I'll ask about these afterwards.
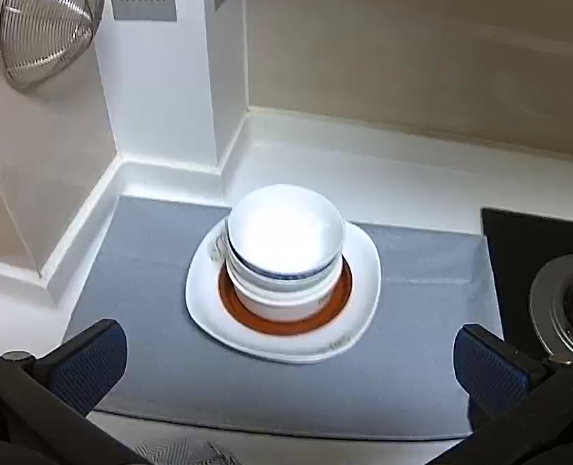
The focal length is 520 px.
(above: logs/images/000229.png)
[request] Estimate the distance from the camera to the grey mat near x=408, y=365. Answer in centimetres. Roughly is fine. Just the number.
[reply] 54
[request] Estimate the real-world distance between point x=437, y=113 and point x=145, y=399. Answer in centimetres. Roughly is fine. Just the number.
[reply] 54
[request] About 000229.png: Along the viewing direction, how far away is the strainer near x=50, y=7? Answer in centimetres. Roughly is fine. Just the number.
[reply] 40
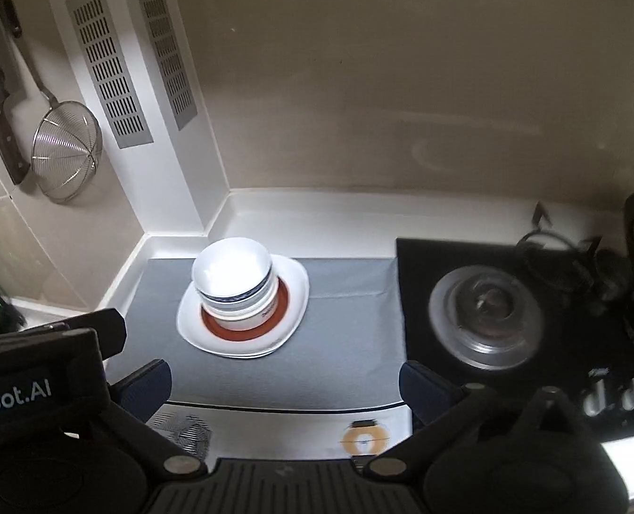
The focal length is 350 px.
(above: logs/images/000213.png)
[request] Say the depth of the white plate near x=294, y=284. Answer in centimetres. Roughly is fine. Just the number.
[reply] 57
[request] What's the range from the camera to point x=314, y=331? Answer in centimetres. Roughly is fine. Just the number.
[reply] 54
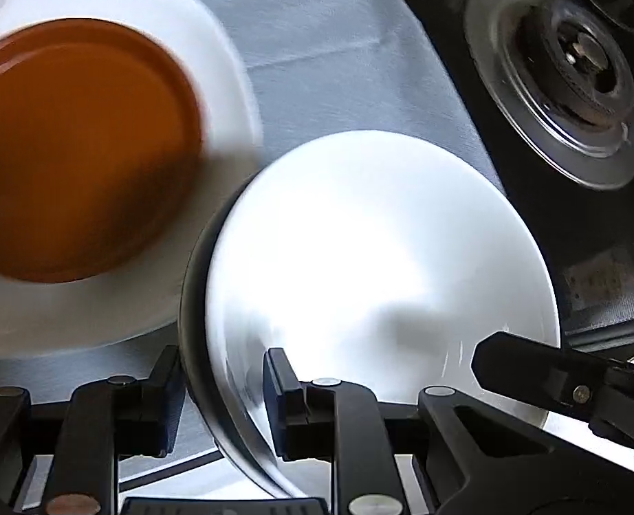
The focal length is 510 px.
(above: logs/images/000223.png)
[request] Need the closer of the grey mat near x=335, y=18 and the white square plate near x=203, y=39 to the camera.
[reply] white square plate
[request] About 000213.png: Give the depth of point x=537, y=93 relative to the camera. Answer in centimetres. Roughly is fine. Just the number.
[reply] 50
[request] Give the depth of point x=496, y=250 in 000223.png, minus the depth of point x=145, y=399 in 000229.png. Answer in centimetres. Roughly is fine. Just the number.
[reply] -34
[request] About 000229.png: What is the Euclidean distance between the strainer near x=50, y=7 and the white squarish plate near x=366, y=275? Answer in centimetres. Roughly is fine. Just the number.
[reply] 43
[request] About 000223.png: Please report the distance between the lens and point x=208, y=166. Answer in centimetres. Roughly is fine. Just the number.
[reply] 24
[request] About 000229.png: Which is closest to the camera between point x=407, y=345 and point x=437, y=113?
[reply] point x=407, y=345
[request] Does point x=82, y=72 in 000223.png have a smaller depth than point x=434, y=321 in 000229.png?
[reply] Yes
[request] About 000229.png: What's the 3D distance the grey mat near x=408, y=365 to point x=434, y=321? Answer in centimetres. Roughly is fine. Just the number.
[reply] 7
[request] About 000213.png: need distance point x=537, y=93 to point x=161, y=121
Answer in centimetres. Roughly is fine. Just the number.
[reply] 66
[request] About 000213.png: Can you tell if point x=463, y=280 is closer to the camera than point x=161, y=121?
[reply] No
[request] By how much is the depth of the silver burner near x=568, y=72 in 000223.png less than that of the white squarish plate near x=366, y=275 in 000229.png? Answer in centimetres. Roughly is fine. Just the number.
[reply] 25
